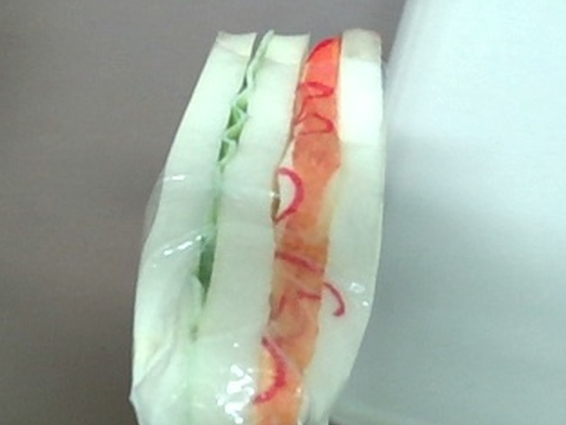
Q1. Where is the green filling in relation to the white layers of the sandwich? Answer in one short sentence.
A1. The green filling is between the left and middle white layers.

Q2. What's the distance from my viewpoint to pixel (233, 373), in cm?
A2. 12.6 cm

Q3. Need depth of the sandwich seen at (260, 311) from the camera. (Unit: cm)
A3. 13.5 cm

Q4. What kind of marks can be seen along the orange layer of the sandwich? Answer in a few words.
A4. thin red curls

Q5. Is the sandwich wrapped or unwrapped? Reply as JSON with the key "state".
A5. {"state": "wrapped"}

